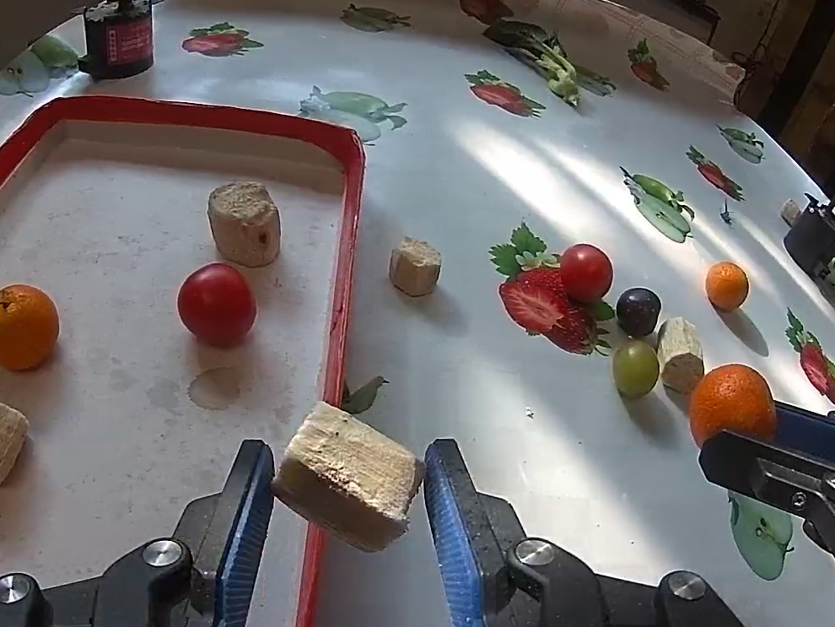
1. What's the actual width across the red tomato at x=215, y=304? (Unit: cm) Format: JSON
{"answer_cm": 3.1}
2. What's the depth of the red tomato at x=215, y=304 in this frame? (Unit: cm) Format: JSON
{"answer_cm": 19.9}
